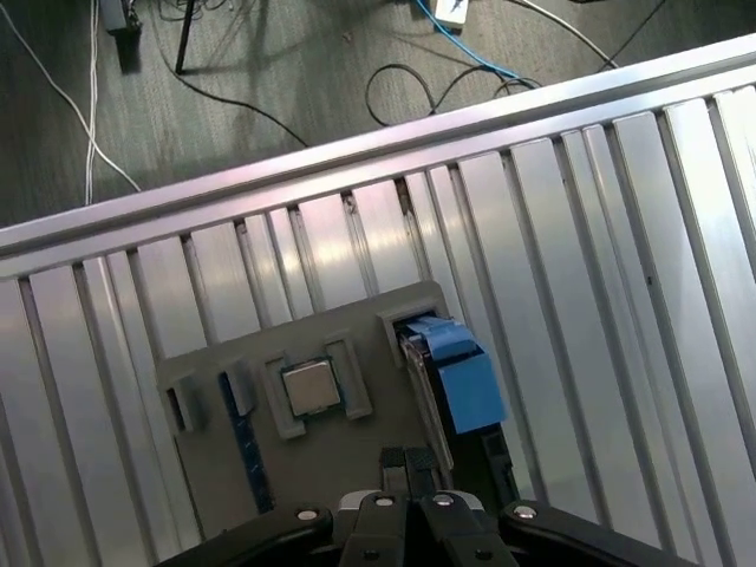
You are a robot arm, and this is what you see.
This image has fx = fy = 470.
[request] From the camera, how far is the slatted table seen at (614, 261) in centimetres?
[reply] 34.2 cm
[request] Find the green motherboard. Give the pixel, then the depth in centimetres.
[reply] I'd need a view that shows the green motherboard, and this one doesn't.
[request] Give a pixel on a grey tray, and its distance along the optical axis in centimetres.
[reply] (308, 474), 32.3 cm
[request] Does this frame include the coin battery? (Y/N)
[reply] N
